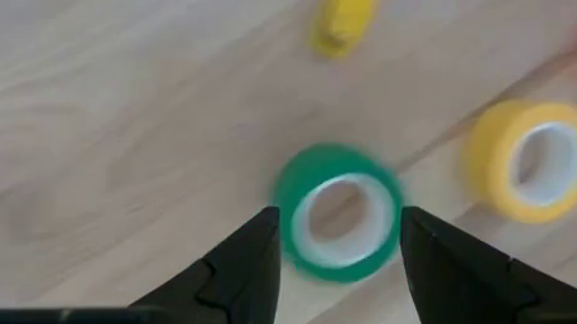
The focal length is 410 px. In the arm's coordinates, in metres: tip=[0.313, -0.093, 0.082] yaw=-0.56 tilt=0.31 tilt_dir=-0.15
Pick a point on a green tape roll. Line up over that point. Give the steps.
Green tape roll: pixel (344, 259)
Where the gripper would land: (269, 148)
Gap right in the picture: about 0.028 m
Gap up in the picture: about -0.048 m
Picture right, in the arm's axes = (cos(yaw), sin(yaw)) = (cos(-0.56), sin(-0.56)) = (0.847, -0.531)
Picture up, in the arm's axes = (-sin(yaw), cos(yaw)) = (0.531, 0.847)
Move = gap right * picture right + gap up * picture up = 0.028 * (0.847, -0.531) + (-0.048) * (0.531, 0.847) = (-0.002, -0.056) m
Target = tip + move = (0.313, -0.093) + (-0.002, -0.056) = (0.311, -0.149) m
Length of the move = sqrt((-0.002)^2 + (-0.056)^2) = 0.056 m
Lined up before the move (within 0.02 m)? 0.056 >= 0.02, so no
